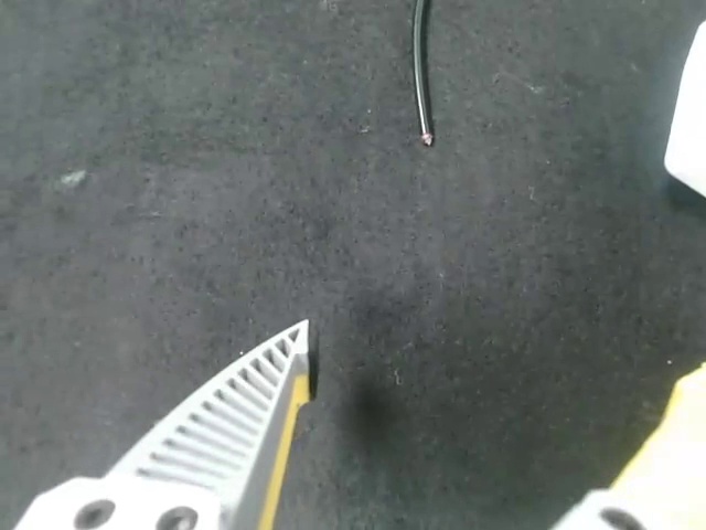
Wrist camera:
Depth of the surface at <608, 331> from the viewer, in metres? 0.145 m
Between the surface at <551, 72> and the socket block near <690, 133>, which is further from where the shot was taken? the surface at <551, 72>
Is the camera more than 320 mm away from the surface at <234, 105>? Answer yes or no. no
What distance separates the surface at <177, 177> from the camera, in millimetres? 159 mm
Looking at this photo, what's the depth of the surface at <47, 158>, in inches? 6.4 in
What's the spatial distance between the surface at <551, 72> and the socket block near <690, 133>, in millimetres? 44 mm
